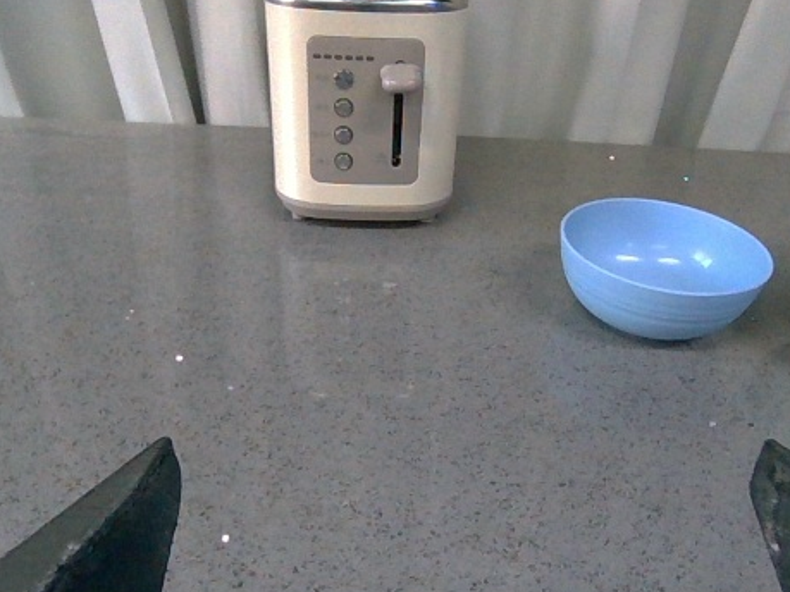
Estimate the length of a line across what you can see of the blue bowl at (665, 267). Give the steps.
Actual size ≈ 12.1 cm
Edge pixels: (560, 250), (761, 290)
Size in pixels = √((761 - 560)² + (290 - 250)²) = 205 px
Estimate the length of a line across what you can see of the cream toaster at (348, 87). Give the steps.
Actual size ≈ 14.1 cm
Edge pixels: (271, 86), (458, 90)
Size in pixels = √((458 - 271)² + (90 - 86)²) = 187 px
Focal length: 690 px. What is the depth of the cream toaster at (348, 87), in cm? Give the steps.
Distance = focal length · actual size / size in pixels = 690 · 14.1 / 187 = 52.0 cm
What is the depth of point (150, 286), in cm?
48.6
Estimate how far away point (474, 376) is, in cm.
41.2
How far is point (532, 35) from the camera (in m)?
0.735
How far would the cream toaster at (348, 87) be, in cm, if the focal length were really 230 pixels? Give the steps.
Distance = focal length · actual size / size in pixels = 230 · 14.1 / 187 = 17.3 cm
